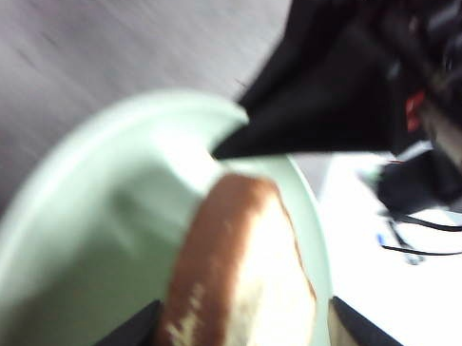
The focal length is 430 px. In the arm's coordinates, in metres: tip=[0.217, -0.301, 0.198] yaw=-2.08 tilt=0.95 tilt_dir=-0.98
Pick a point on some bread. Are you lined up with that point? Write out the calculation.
Bread: pixel (240, 311)
Where the gripper would land if lowered straight down: (251, 310)
Offset right in the image: about -0.015 m
Offset up in the image: about -0.005 m
Image right, in the arm's axes = (cos(yaw), sin(yaw)) = (cos(-2.08), sin(-2.08)) = (-0.487, -0.873)
Image up, in the arm's axes = (-sin(yaw), cos(yaw)) = (0.873, -0.487)
Move = offset right * image right + offset up * image up = -0.015 * (-0.487, -0.873) + (-0.005) * (0.873, -0.487) = (0.003, 0.016) m
New position = tip + move = (0.217, -0.301) + (0.003, 0.016) = (0.220, -0.285) m
Distance to move = sqrt(0.003^2 + 0.016^2) = 0.016 m
Lined up (within 0.02 m)? 0.016 < 0.02, so yes
